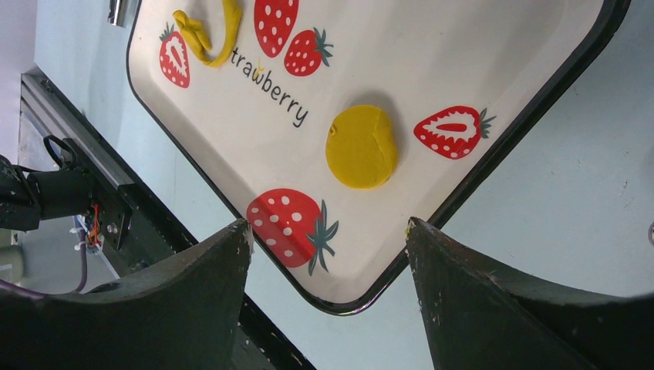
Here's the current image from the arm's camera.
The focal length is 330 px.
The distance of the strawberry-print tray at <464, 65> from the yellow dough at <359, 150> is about 77 millimetres.
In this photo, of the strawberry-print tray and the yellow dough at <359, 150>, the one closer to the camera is the strawberry-print tray.
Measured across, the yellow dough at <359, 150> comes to 47 millimetres.
